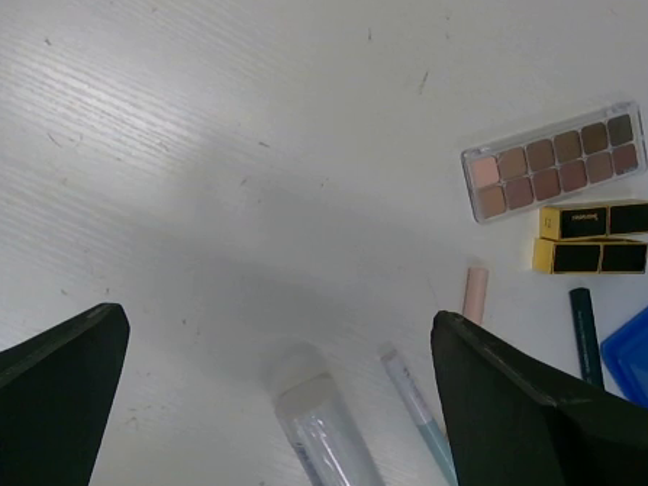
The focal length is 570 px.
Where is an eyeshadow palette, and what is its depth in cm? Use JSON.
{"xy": [528, 170], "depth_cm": 38.8}
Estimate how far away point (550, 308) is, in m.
0.411
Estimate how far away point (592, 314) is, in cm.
41.2
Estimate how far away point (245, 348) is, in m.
0.378
